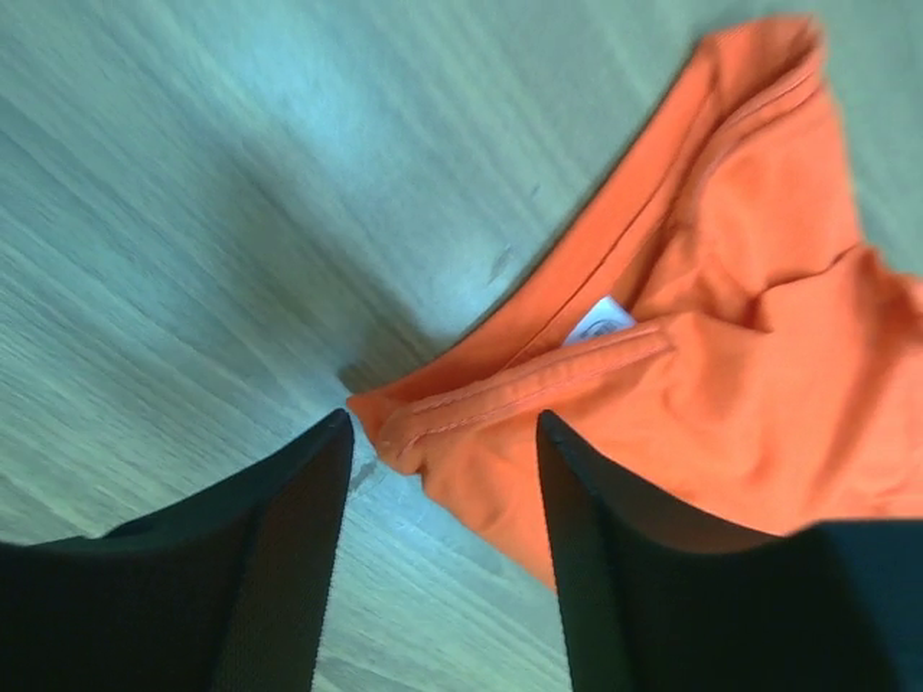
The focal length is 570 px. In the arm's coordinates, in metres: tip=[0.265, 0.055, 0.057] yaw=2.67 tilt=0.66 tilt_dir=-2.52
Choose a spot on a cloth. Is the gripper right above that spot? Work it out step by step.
Cloth: at (760, 389)
Going straight down, the gripper lands at: (421, 397)
Gap right in the picture: about 0.142 m
Gap up in the picture: about -0.019 m
Picture right, in the arm's axes = (cos(yaw), sin(yaw)) = (cos(2.67), sin(2.67)) = (-0.891, 0.454)
Picture up, in the arm's axes = (-sin(yaw), cos(yaw)) = (-0.454, -0.891)
Move = gap right * picture right + gap up * picture up = 0.142 * (-0.891, 0.454) + (-0.019) * (-0.454, -0.891) = (-0.118, 0.081) m
New position = tip + move = (0.265, 0.055) + (-0.118, 0.081) = (0.147, 0.136) m
Length of the move = sqrt((-0.118)^2 + 0.081^2) = 0.143 m
Lined up (within 0.02 m)? 0.143 >= 0.02, so no
